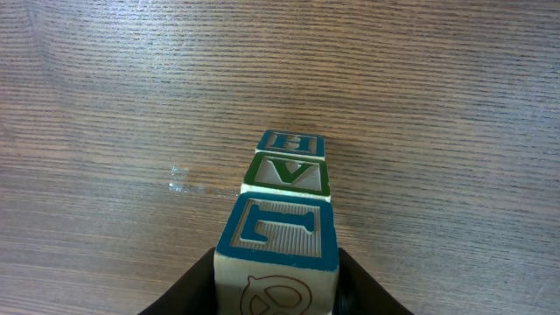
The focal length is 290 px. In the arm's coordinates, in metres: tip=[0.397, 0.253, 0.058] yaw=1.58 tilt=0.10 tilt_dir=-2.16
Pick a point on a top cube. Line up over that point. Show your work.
Top cube: at (300, 144)
Where the gripper would land: (288, 176)
Error right in the image ~ 0.006 m
Error up in the image ~ 0.026 m
Image right, in the arm's axes = (cos(yaw), sin(yaw)) = (cos(1.58), sin(1.58)) = (-0.009, 1.000)
Image up, in the arm's axes = (-sin(yaw), cos(yaw)) = (-1.000, -0.009)
Move = error right * image right + error up * image up = 0.006 * (-0.009, 1.000) + 0.026 * (-1.000, -0.009) = (-0.026, 0.006) m
Target = tip + move = (0.397, 0.253) + (-0.026, 0.006) = (0.371, 0.259) m
Length of the move = sqrt((-0.026)**2 + 0.006**2) = 0.027 m
Lined up already (within 0.02 m)? 0.027 >= 0.02, so no
